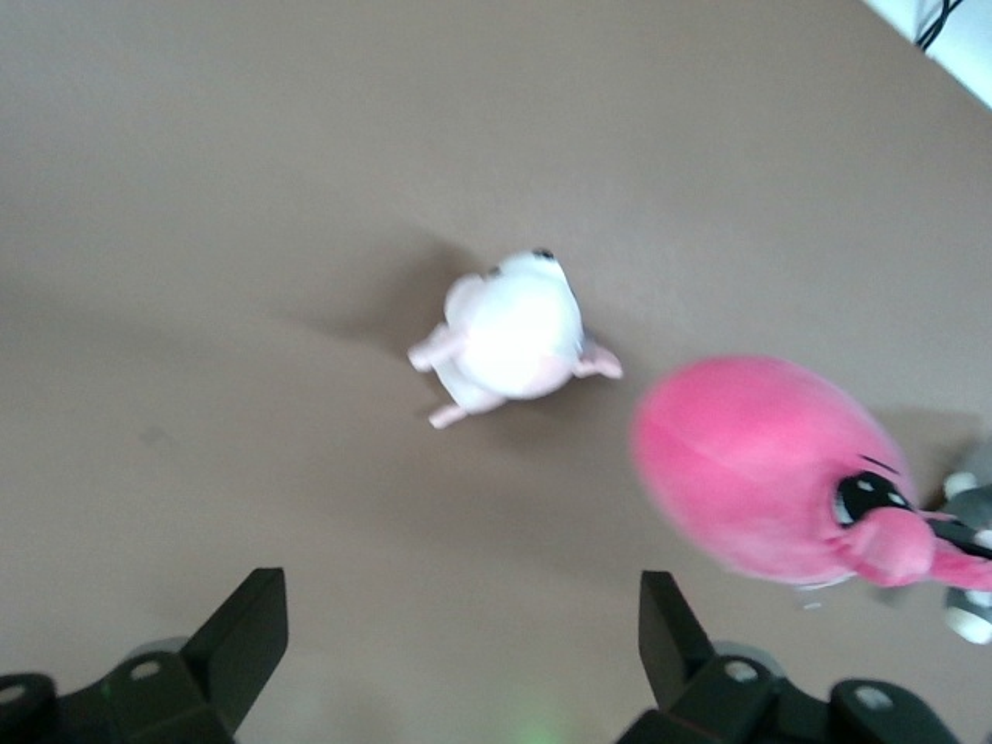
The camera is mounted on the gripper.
<question>Move the jaws to point at the toy at (512, 341): how far each way?</question>
<answer>You'd go 2 centimetres to the right and 7 centimetres up.</answer>
<question>In gripper-forward terms, how far away is the toy at (512, 341) from the tips?</question>
<answer>Still 27 centimetres.</answer>
